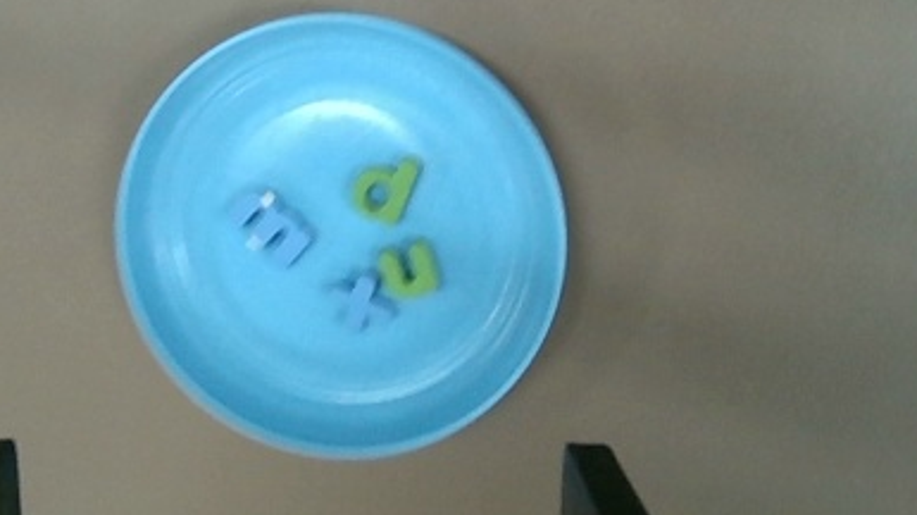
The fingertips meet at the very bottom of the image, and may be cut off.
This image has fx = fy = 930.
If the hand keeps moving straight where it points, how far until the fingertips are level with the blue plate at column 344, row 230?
0.261 metres
